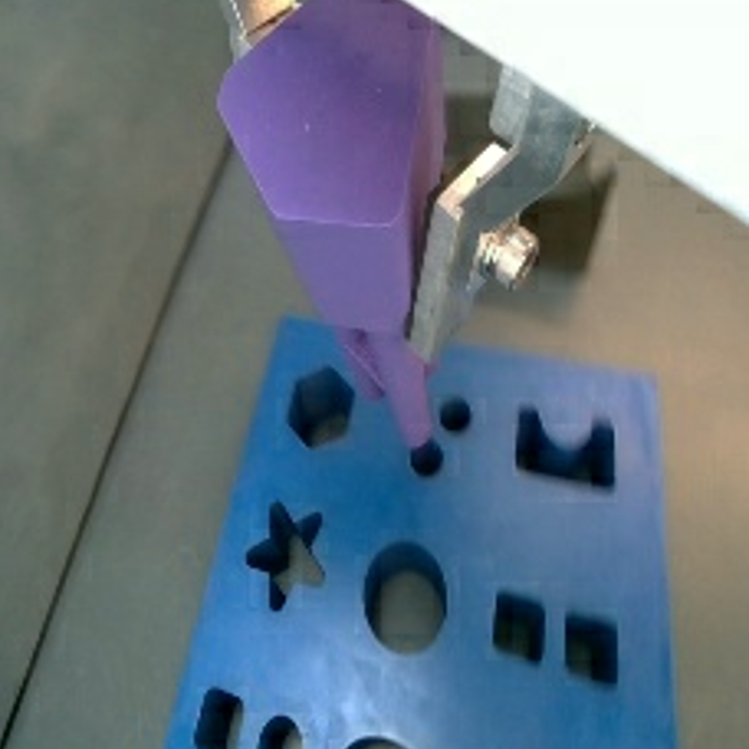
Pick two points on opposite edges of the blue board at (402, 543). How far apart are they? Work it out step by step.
Physical size ≈ 23.0 cm
Edges: (221, 543), (661, 543)
Size in the image = 661 - 221 = 440 px
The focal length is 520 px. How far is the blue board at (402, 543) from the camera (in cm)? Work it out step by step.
Distance = focal length · physical size / size in the image = 520 · 23.0 / 440 = 27.2 cm
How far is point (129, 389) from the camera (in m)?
0.405
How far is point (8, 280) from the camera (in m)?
0.363
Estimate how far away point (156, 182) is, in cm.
44.8
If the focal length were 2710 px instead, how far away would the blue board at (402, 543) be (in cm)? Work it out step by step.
Distance = focal length · physical size / size in the image = 2710 · 23.0 / 440 = 141.7 cm
